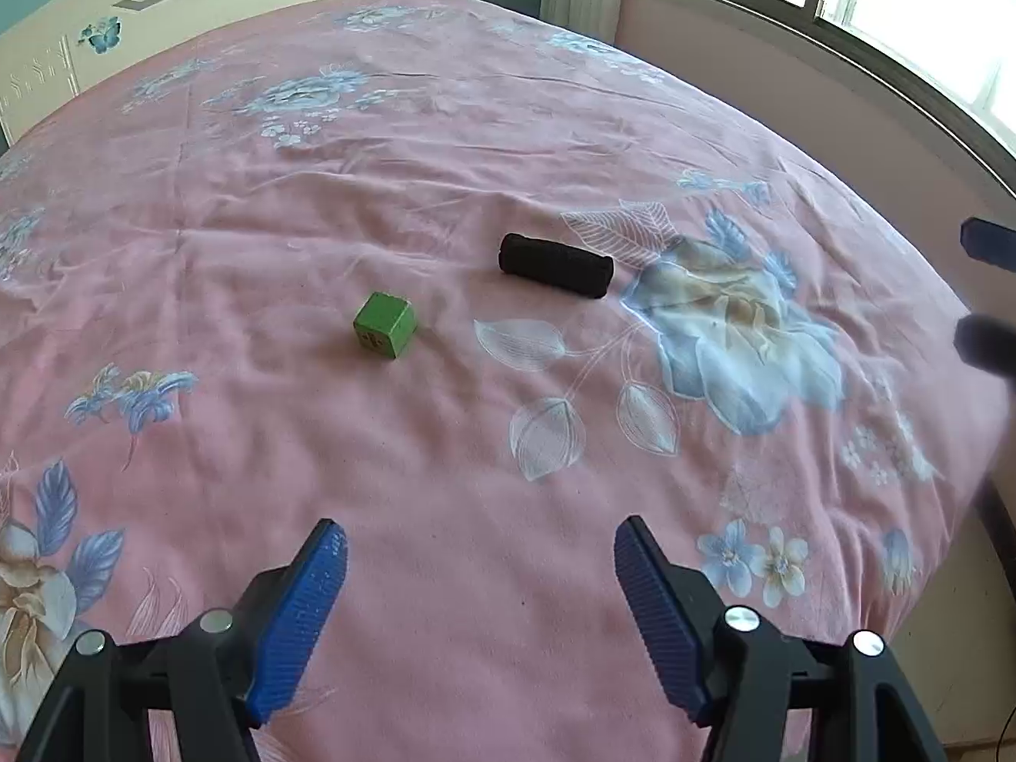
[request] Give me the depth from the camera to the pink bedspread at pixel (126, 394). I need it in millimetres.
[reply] The camera is 280 mm from the pink bedspread at pixel (126, 394).
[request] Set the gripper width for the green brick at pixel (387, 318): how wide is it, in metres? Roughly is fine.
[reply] I'd put it at 0.04 m.
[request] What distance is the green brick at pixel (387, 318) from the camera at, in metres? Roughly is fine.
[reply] It's 0.30 m away.
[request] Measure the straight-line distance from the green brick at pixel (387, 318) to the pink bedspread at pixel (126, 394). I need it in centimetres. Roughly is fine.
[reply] Around 21 cm, point to point.
